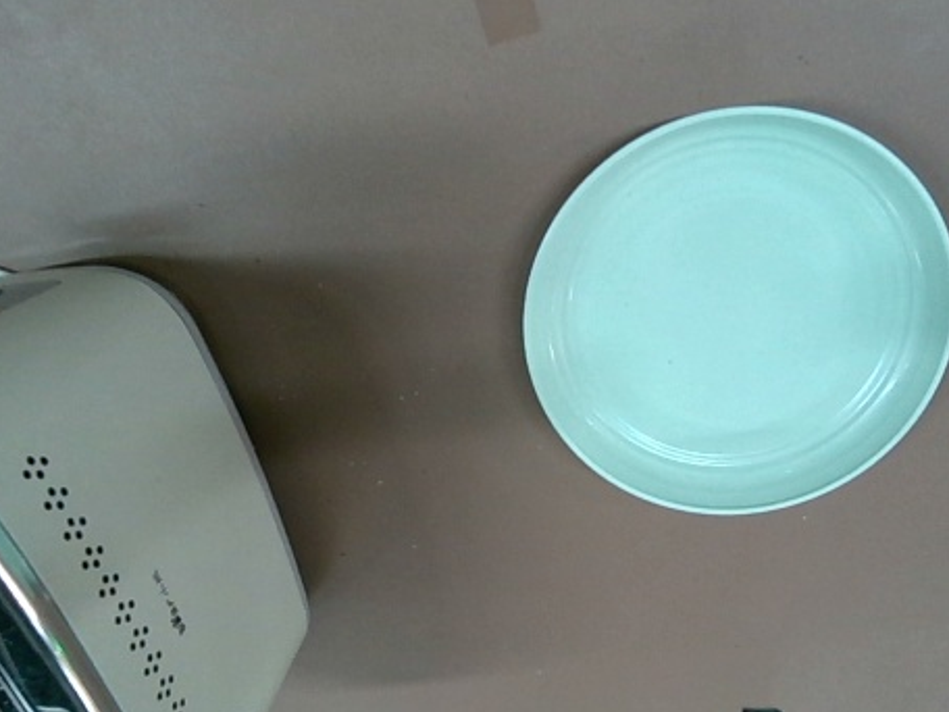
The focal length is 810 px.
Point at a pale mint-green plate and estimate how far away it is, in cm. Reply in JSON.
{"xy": [744, 300], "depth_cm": 38.5}
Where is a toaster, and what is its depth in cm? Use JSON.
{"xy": [96, 598], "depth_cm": 29.6}
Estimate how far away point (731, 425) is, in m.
0.414
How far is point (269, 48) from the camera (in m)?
0.352
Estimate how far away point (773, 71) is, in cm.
34.5
